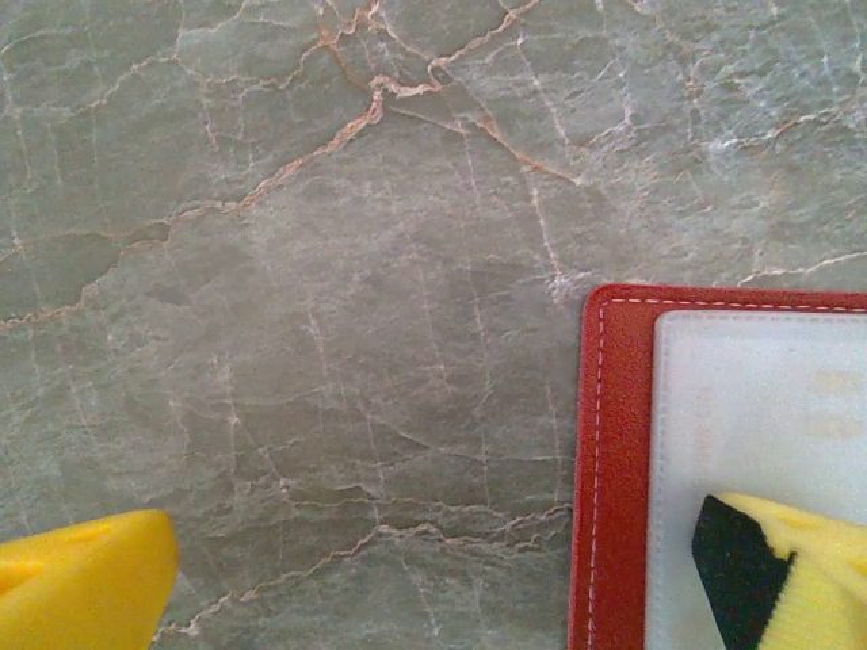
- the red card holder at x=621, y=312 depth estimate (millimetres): 102
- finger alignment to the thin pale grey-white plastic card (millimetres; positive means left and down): [-61, -18]
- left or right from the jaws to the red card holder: right
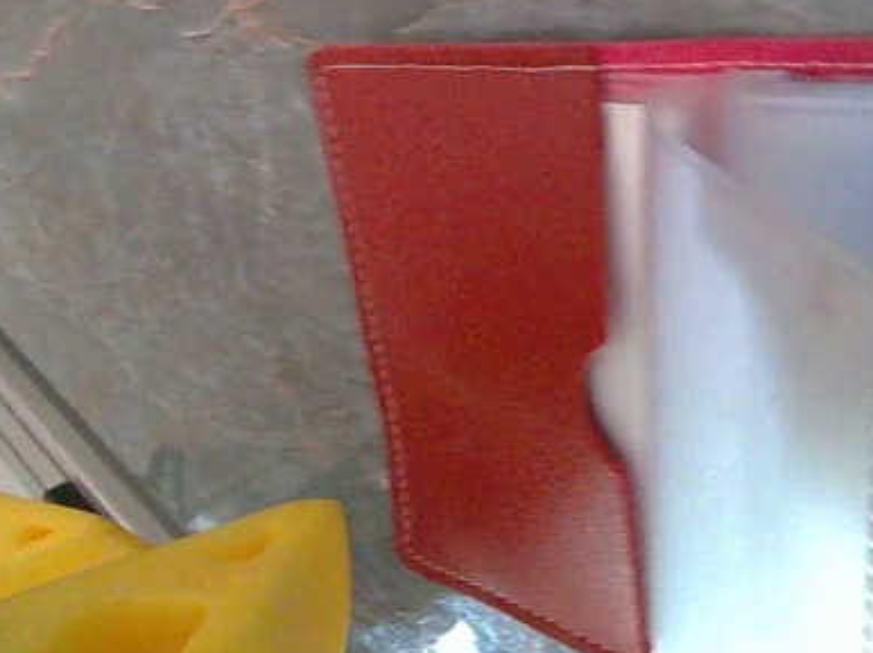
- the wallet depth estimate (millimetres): 135
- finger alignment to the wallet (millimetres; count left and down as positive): [13, -20]
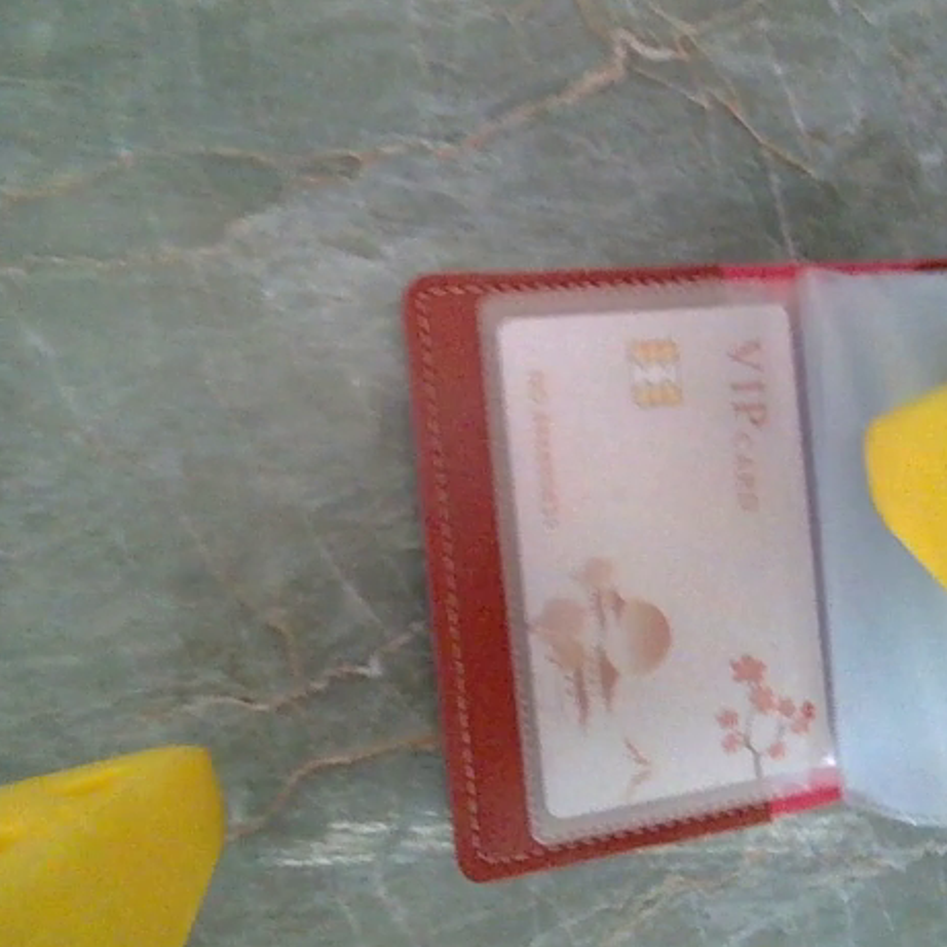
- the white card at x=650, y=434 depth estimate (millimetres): 146
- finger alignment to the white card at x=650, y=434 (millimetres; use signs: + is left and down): [-8, -13]
